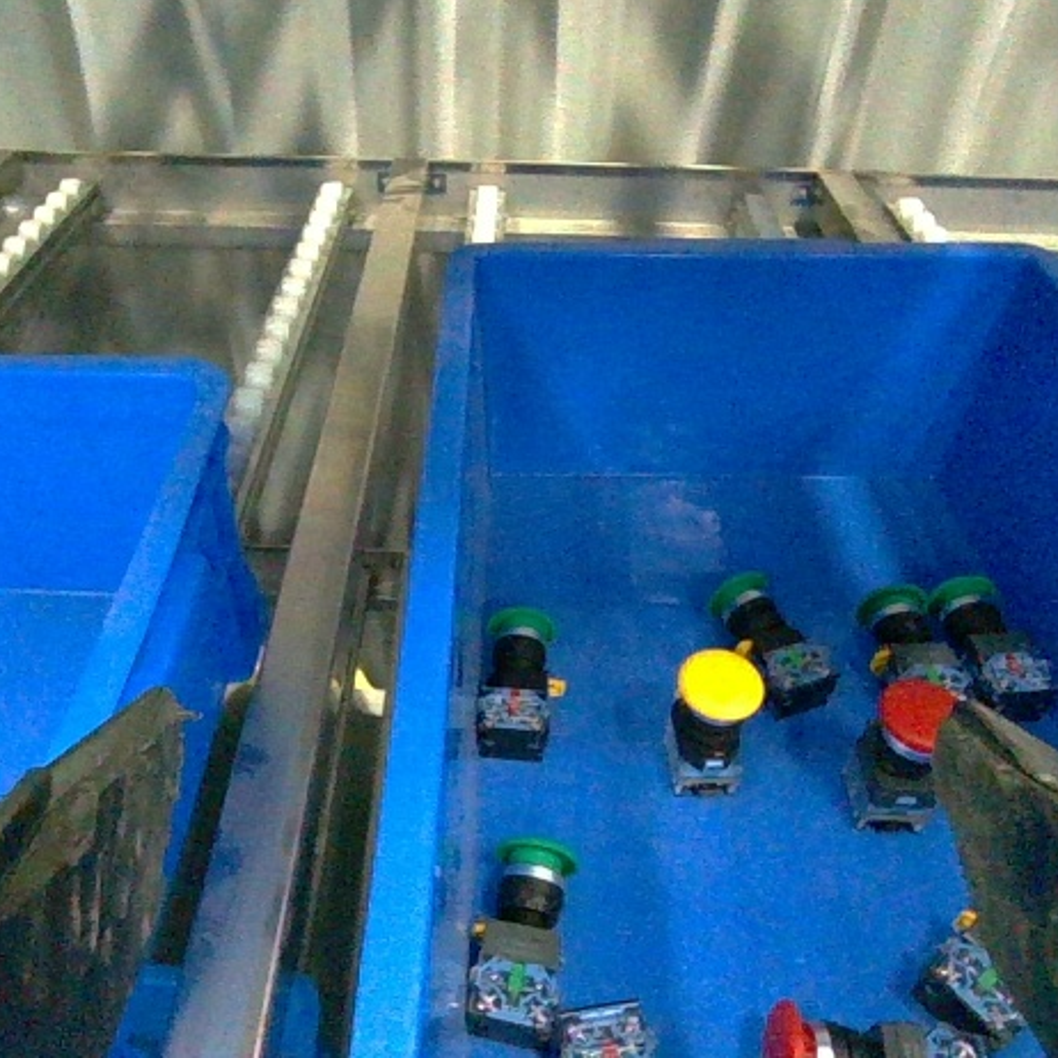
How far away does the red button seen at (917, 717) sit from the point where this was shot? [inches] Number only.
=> 15.6
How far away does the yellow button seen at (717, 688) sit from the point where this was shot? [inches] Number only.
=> 16.4
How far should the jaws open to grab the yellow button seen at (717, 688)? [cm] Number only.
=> 3.8
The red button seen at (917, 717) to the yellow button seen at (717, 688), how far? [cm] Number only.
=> 8.5
